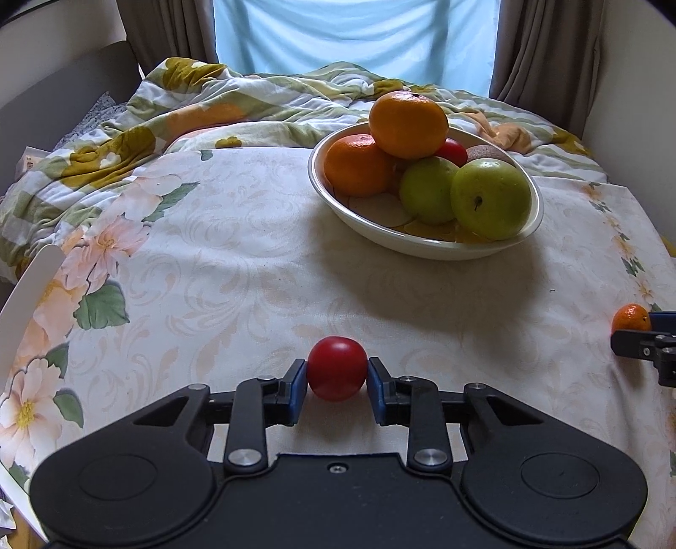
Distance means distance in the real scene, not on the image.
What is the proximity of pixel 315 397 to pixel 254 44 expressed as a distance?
1.64m

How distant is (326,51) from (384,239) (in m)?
1.44

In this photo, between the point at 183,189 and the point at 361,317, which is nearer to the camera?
the point at 361,317

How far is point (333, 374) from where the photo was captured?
138mm

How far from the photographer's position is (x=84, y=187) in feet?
2.05

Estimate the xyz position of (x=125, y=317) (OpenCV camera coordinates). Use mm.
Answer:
(-156, 17, 193)

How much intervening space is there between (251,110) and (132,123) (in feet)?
1.44

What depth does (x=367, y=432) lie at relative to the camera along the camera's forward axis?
15.0 cm

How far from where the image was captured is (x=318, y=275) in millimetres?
210

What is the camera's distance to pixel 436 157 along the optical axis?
206mm

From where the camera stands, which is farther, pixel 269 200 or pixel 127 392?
pixel 269 200

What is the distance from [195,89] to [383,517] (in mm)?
1114

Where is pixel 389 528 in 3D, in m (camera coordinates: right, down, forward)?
(0.009, 0.040, 0.042)

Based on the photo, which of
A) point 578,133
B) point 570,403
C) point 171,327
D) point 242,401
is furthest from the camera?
point 578,133

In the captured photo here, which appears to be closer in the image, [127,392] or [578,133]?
[127,392]

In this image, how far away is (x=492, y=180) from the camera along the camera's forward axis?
162mm

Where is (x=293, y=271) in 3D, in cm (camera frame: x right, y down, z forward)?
(-3.0, -1.6, 21.2)

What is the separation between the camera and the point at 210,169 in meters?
0.31

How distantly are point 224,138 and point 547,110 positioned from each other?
1.30 meters

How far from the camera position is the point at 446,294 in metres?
0.20

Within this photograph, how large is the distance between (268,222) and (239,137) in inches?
21.42

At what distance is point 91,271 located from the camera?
22.2 centimetres

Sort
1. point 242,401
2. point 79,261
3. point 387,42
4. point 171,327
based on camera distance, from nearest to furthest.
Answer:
point 242,401, point 171,327, point 79,261, point 387,42
